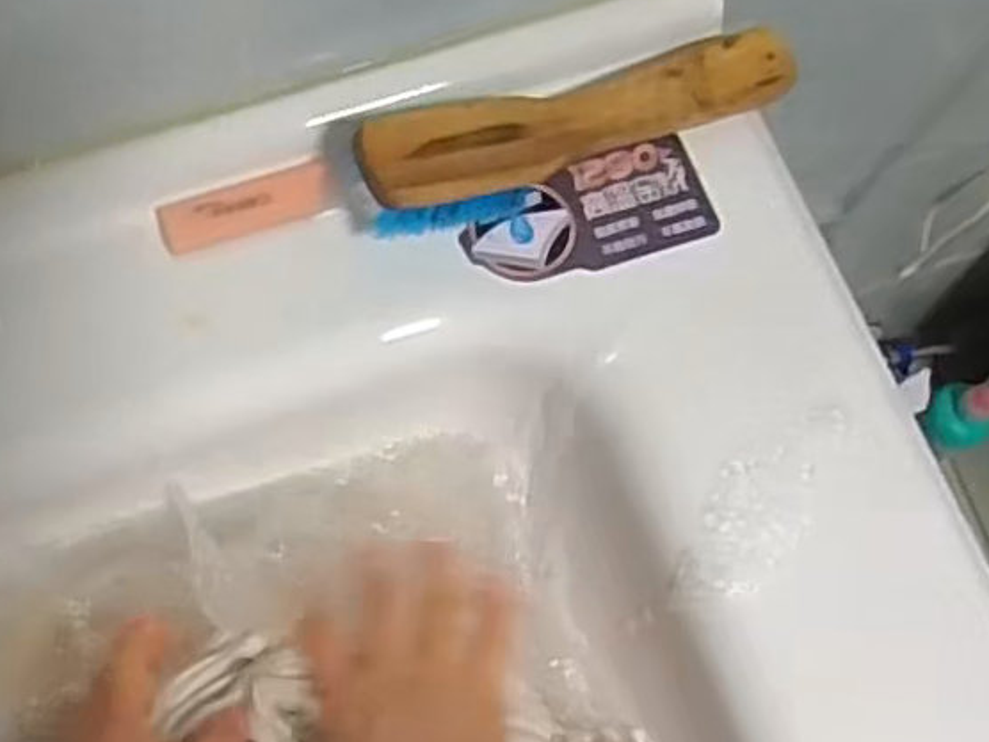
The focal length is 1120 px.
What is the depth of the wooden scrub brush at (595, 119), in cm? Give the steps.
Edges: (353, 187), (792, 85)
Actual span across the view ≈ 19.1 cm
Span in pixels = √((792 - 353)² + (187 - 85)²) = 451 px
Depth = focal length · actual span / span in pixels = 1120 · 19.1 / 451 = 47.4 cm
